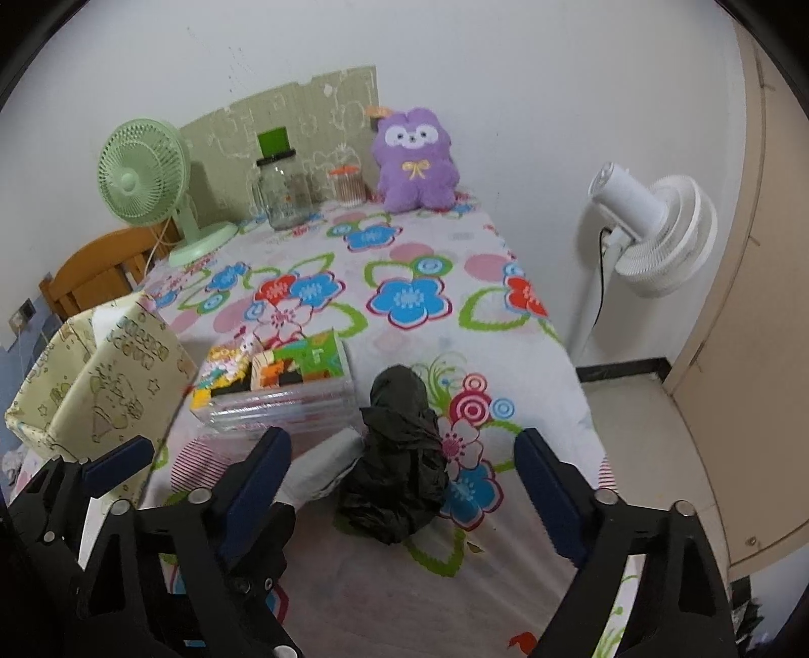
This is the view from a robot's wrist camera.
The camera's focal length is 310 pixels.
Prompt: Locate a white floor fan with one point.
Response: (653, 228)

